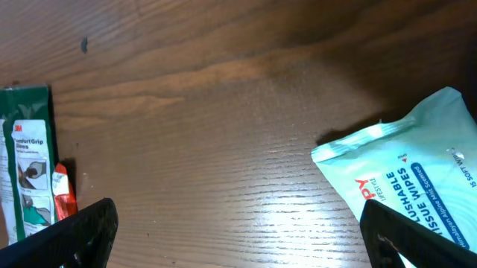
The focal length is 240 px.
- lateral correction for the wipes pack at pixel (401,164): right
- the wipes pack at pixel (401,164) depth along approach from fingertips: 4.4 cm
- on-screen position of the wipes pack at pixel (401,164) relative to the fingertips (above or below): above
